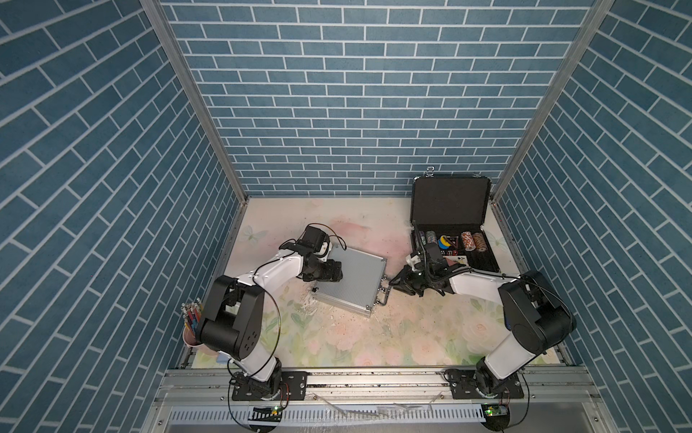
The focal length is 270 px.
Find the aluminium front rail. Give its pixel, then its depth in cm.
(177, 389), 76.1 cm
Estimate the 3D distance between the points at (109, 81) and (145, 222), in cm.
33.4
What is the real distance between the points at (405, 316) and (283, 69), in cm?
89.2
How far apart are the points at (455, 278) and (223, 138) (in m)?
0.970
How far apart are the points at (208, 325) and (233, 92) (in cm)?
77.1
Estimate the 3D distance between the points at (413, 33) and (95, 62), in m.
0.773
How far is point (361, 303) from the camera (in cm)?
84.4
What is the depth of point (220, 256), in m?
1.082
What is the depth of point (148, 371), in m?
0.707
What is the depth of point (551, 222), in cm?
91.7
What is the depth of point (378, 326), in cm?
86.8
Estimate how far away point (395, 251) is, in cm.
104.6
